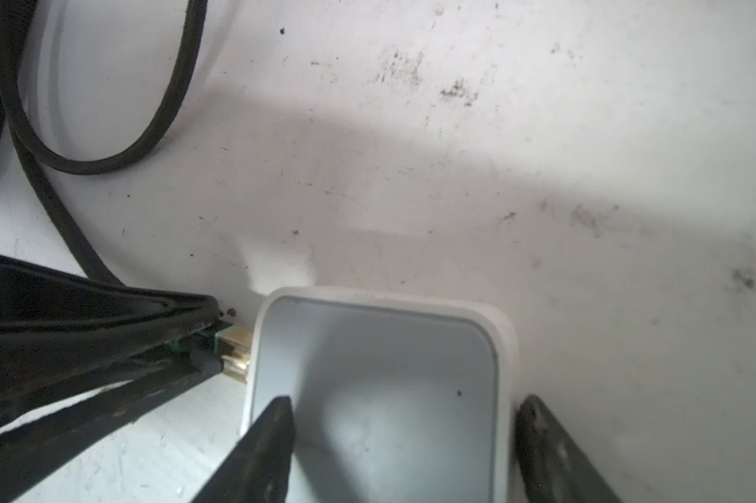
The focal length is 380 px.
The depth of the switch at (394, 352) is 0.09 m.
